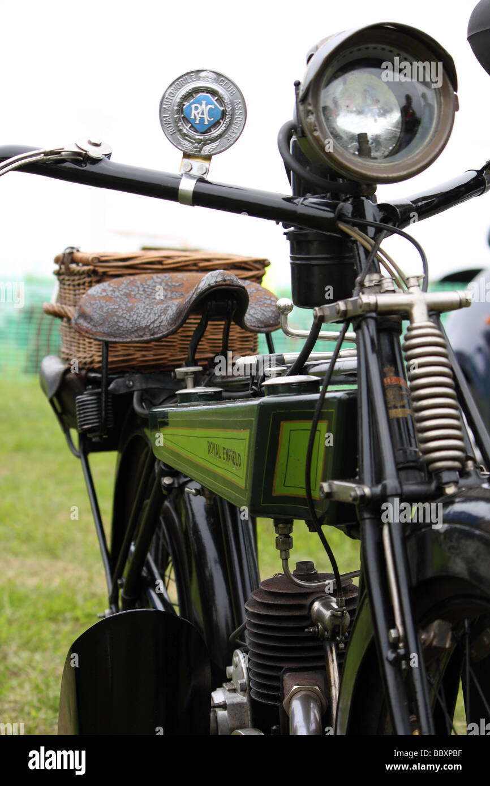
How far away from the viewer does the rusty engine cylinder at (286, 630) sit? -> Roughly 1.74m.
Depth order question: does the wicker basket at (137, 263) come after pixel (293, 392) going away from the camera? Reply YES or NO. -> YES.
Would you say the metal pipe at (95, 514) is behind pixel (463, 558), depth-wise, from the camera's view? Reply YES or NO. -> YES.
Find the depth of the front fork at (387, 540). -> Roughly 1.38m.
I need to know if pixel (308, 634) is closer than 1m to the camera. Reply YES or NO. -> NO.
